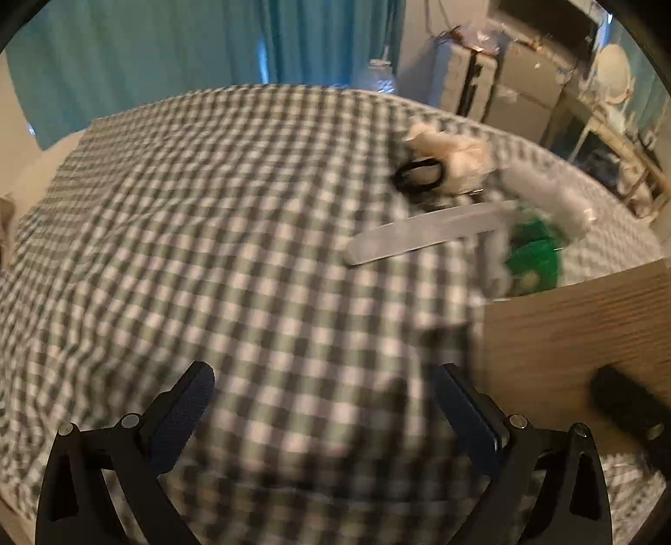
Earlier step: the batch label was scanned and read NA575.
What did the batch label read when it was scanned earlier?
It read NA575.
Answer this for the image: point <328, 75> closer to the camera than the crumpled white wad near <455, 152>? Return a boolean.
false
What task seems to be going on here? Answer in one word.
Tidying
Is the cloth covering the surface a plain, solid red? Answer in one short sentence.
No, the cloth has a checkered pattern.
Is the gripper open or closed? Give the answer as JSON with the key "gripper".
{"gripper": "open"}
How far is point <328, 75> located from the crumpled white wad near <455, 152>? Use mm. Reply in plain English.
The distance separating point <328, 75> and the crumpled white wad near <455, 152> is roughly 1881mm.
